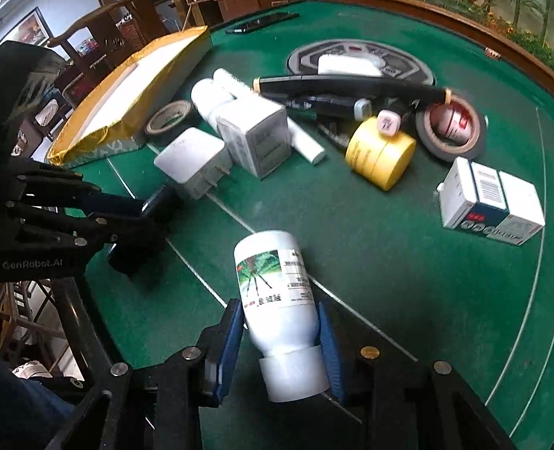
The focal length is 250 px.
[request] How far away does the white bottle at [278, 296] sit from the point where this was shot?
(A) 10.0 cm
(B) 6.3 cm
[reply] (A) 10.0 cm
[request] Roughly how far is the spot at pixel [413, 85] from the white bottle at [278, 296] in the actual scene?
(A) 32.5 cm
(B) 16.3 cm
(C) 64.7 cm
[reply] (B) 16.3 cm
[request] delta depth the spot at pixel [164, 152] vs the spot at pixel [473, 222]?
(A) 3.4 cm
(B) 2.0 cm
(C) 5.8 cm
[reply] (C) 5.8 cm
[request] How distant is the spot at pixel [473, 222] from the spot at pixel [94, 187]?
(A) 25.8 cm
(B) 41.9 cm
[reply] (A) 25.8 cm
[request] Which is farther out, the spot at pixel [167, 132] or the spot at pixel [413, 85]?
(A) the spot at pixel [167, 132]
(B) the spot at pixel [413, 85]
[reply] (A) the spot at pixel [167, 132]
